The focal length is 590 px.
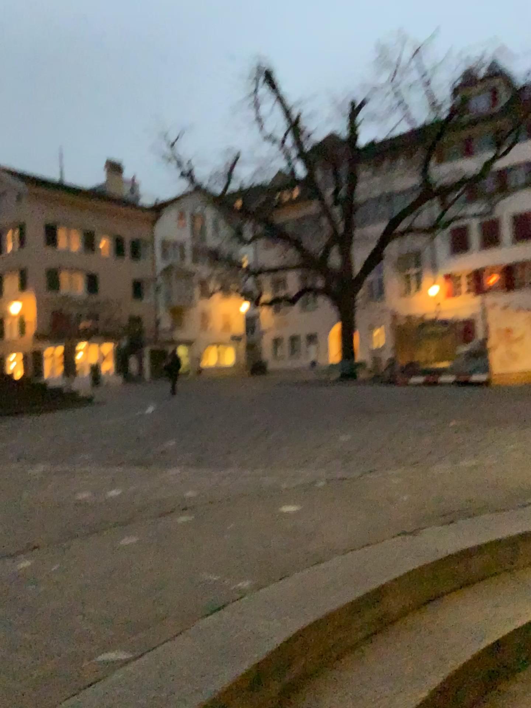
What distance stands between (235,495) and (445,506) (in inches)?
57.1

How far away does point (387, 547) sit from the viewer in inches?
99.3

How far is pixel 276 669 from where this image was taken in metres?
1.57

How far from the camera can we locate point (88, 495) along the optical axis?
4.09m

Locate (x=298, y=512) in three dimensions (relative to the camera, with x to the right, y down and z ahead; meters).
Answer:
(0.20, 0.95, 3.38)

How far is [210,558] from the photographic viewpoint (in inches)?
98.7

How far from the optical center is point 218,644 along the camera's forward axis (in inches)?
65.4

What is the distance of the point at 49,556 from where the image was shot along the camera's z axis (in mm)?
2779

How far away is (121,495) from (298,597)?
234cm

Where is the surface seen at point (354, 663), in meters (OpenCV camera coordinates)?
(0.27, 0.96, 1.79)

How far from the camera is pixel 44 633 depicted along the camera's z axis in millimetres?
1821

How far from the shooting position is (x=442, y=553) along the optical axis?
2.45 metres

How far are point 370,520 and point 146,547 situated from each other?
112 centimetres

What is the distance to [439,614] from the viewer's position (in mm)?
2188

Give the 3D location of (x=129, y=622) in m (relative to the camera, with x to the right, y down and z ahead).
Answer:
(-0.42, 0.87, 1.86)
